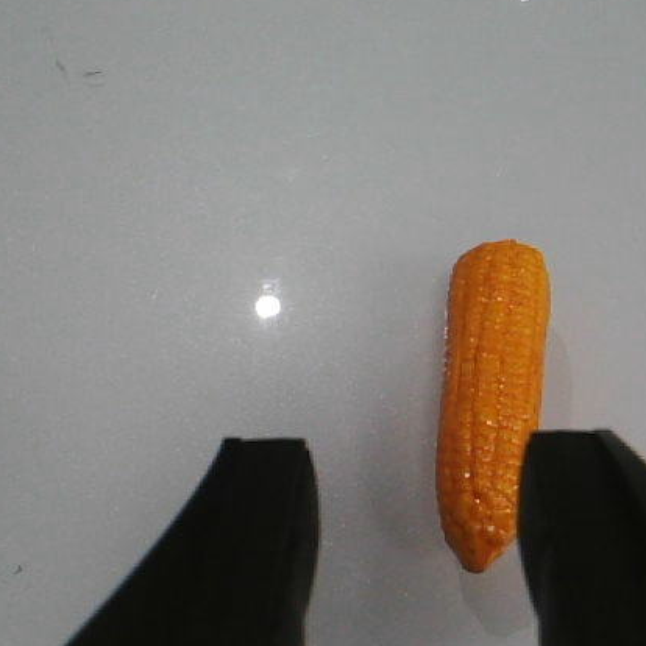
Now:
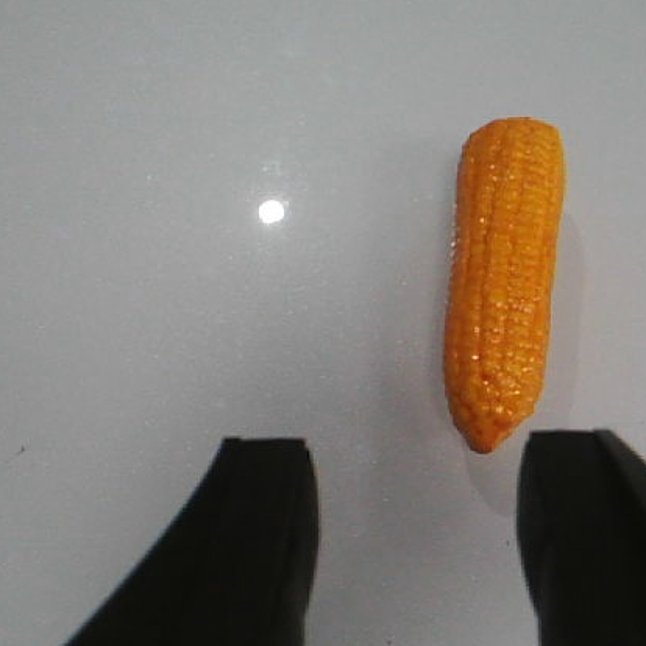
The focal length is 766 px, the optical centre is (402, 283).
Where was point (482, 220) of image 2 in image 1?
[472, 340]
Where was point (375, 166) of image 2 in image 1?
[369, 283]
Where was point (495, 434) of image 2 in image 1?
[487, 554]
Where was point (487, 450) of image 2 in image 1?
[480, 569]
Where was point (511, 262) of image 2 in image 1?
[499, 381]
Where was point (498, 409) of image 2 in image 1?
[490, 528]
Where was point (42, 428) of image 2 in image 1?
[39, 547]
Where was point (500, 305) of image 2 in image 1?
[490, 422]
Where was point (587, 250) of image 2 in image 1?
[573, 365]
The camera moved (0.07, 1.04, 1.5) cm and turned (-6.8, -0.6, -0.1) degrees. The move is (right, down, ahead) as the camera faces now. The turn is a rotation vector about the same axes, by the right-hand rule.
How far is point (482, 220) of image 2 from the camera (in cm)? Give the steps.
Same point in image 1: (472, 340)
Lens distortion: small
Without the rotation = (472, 340) rotated by (6.8, 0.6, 0.1) degrees = (480, 249)
Shift in y = 249 - 220 = 29 px
Pixels from centre = 249 - 283 = -34 px
Depth = (focal length * move down - pixels from centre * move ahead) / shift = (766 * 1.04 - (-34) * 1.5) / 29 = (796.64 - (-51)) / 29 = 847.64 / 29 = 29.2 cm
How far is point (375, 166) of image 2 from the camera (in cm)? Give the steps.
Same point in image 1: (369, 283)
Lens distortion: small
Without the rotation = (369, 283) rotated by (6.8, 0.6, 0.1) degrees = (377, 192)
Shift in y = 192 - 166 = 26 px
Pixels from centre = 192 - 283 = -91 px
Depth = (focal length * move down - pixels from centre * move ahead) / shift = (766 * 1.04 - (-91) * 1.5) / 26 = (796.64 - (-136.5)) / 26 = 933.14 / 26 = 35.9 cm
